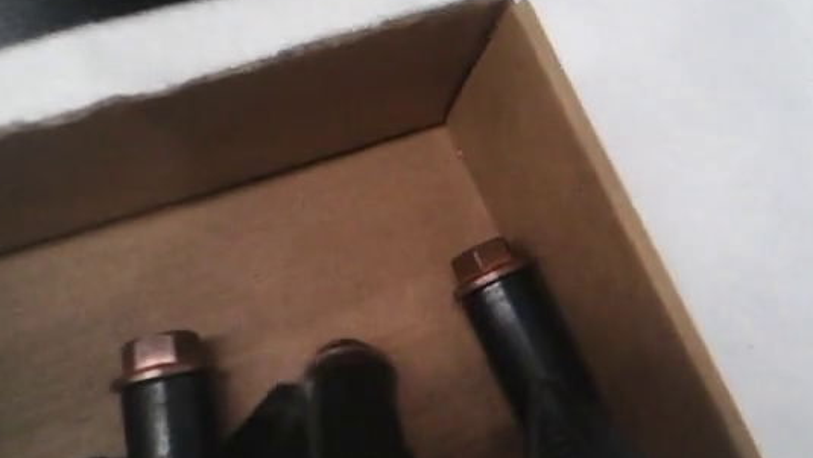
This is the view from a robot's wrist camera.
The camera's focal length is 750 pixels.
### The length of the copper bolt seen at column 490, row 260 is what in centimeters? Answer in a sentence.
Based on the photo, the length of the copper bolt seen at column 490, row 260 is estimated at 1.5 cm.

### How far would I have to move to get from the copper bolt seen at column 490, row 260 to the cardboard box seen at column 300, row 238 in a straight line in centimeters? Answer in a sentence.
The real-world distance between the copper bolt seen at column 490, row 260 and the cardboard box seen at column 300, row 238 is approximately 4.7 cm.

